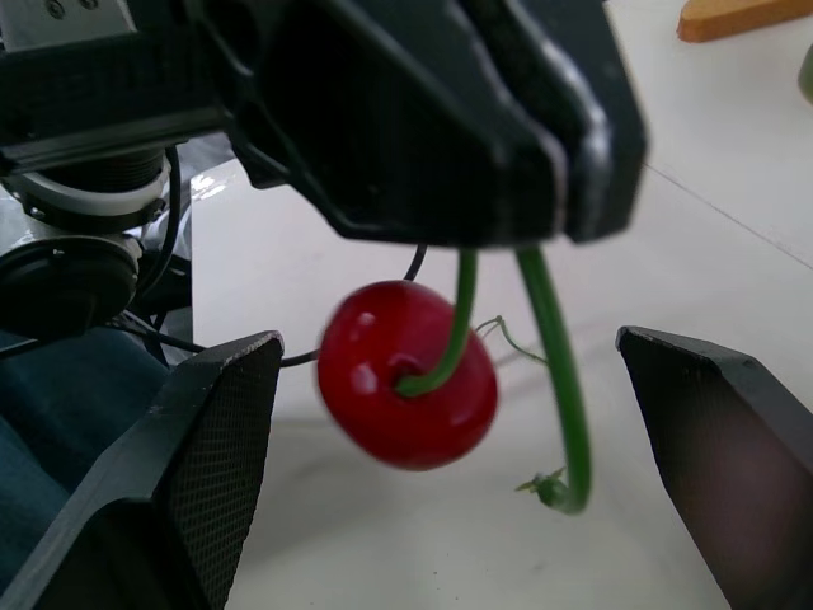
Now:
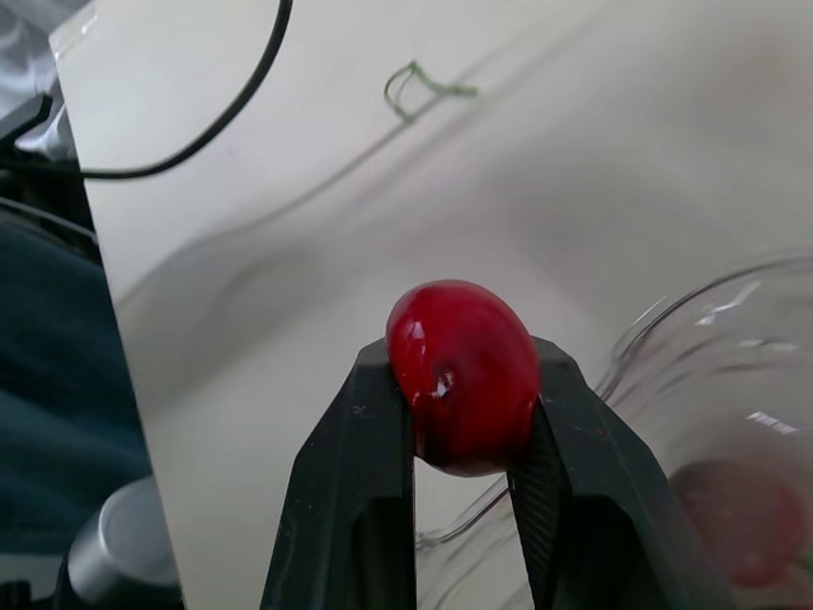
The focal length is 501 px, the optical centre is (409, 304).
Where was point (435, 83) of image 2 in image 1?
[513, 341]
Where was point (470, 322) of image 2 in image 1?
moved
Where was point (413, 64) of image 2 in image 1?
[499, 318]
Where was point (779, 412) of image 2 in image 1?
out of view
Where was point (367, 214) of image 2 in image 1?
hidden
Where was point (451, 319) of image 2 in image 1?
moved
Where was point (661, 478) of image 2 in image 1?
on the gripper
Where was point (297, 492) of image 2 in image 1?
on the gripper
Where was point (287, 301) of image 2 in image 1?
[357, 508]
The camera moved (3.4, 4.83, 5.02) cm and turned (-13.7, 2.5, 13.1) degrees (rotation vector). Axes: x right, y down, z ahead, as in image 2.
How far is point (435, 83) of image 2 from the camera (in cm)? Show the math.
Same point in image 1: (513, 341)
Lens distortion: small
Without the rotation = (513, 341) rotated by (13.7, -2.5, -13.1) degrees = (484, 199)
Shift in y = 199 - 83 = 116 px
Pixels from centre = 199 - 304 = -105 px
Depth = (focal length × move down - pixels from centre × move ahead) / shift = (501 × 4.83 - (-105) × 5.02) / 116 = (2419.83 - (-527.1)) / 116 = 2946.93 / 116 = 25.4 cm
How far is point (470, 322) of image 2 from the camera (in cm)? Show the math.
Same point in image 1: it moved, so can't triangulate
Depth by eye ≈ 6.9 cm
